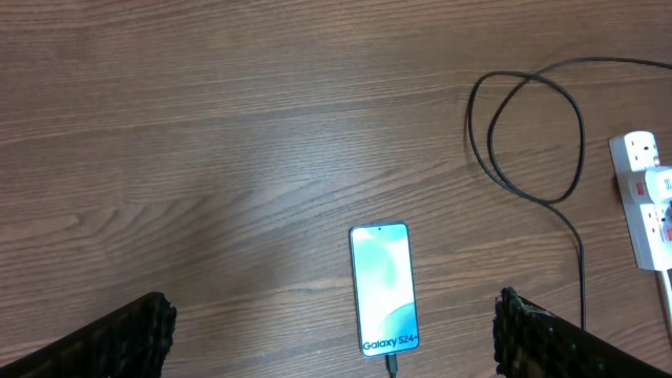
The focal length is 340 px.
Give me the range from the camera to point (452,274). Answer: Around 45.1 cm.
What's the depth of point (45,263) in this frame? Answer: Around 35.6 cm.
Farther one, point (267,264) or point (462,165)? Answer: Point (462,165).
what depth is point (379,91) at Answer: Around 45.1 cm.
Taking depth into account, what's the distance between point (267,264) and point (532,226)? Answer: Around 37.1 cm.
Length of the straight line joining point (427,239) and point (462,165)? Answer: Around 11.4 cm.
